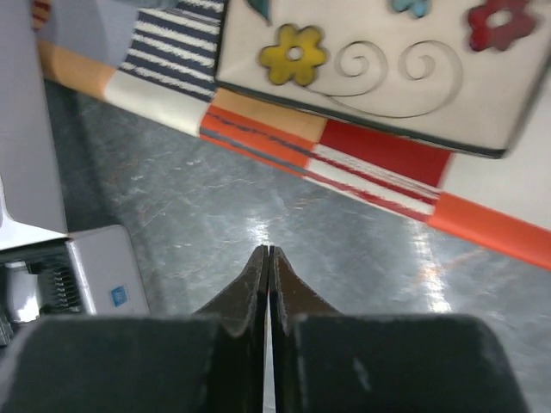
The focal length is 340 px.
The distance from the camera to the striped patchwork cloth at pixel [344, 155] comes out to twenty-five centimetres.
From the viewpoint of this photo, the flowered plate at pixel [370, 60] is twenty-three centimetres away.
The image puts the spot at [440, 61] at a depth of twenty-two centimetres.
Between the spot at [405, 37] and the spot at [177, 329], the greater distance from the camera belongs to the spot at [405, 37].
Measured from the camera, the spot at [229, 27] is twenty-five centimetres away.
